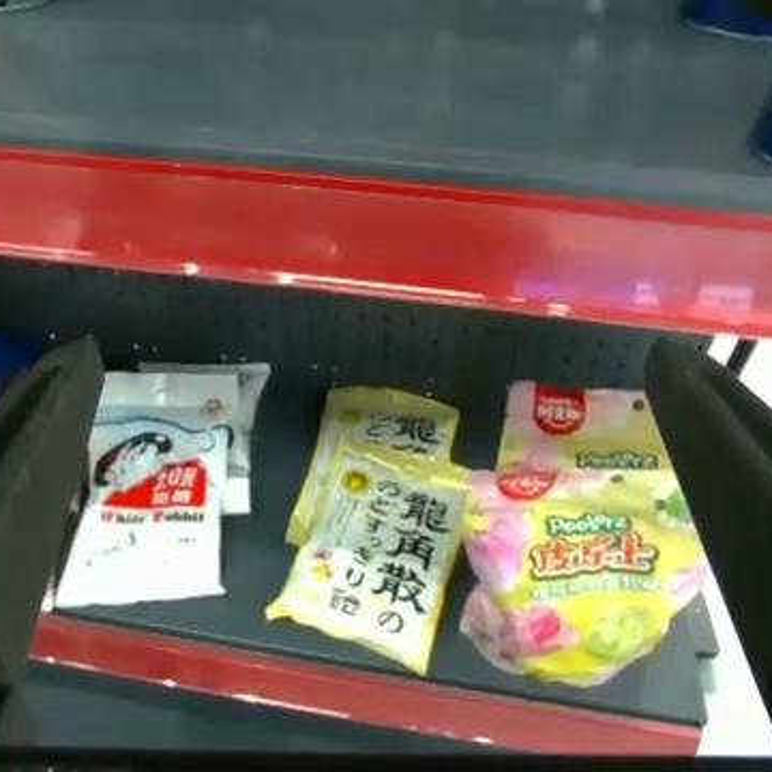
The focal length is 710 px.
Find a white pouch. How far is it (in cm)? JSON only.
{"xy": [149, 537], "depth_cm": 59.4}
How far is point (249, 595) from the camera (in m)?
0.585
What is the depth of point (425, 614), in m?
0.559
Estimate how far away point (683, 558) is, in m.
0.460
